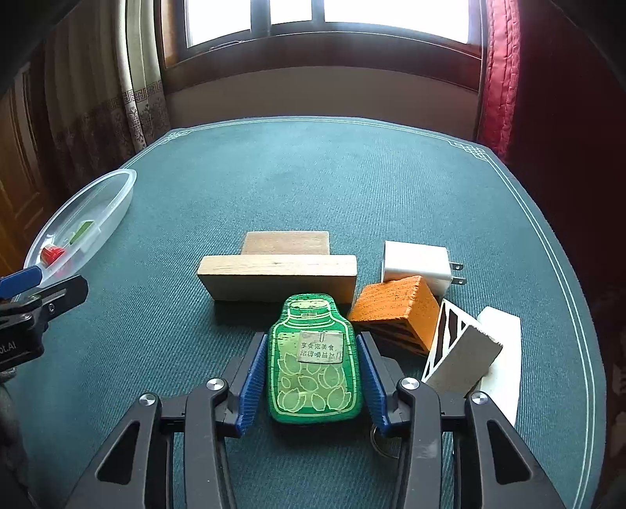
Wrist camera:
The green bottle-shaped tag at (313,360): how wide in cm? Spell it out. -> four centimetres
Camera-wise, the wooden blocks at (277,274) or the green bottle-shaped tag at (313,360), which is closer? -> the green bottle-shaped tag
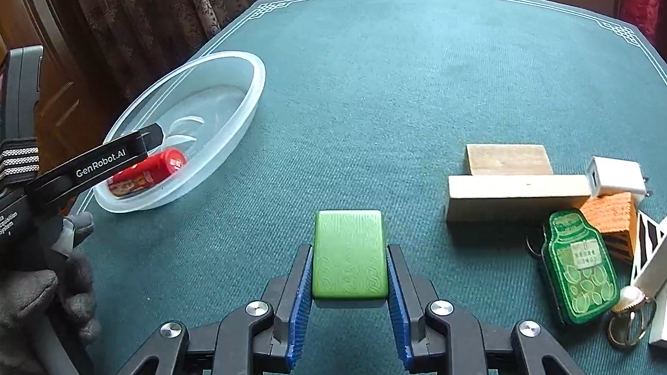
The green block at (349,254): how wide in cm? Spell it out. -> three centimetres
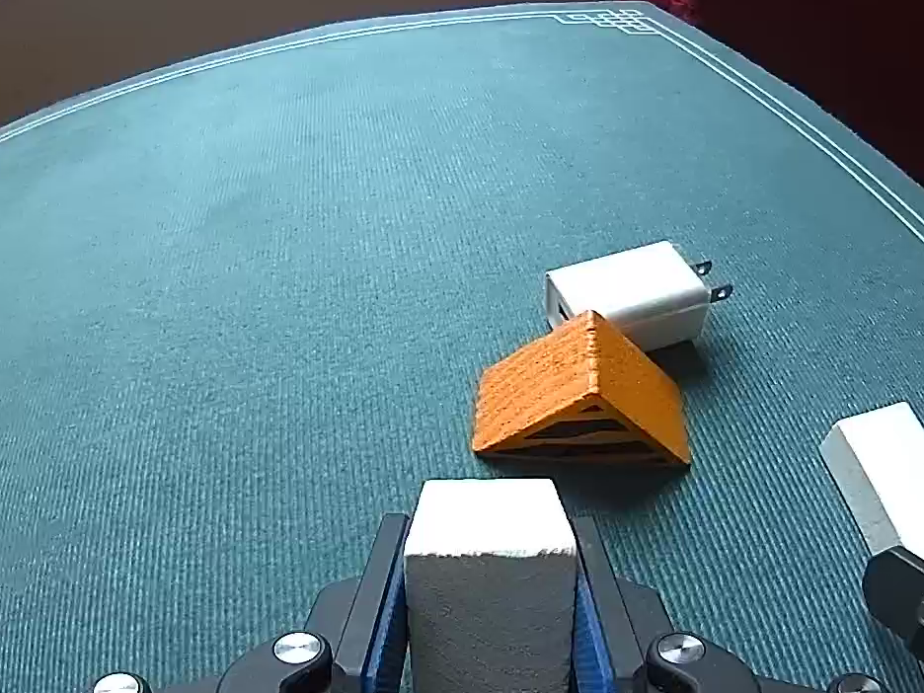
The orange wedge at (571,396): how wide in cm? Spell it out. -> four centimetres
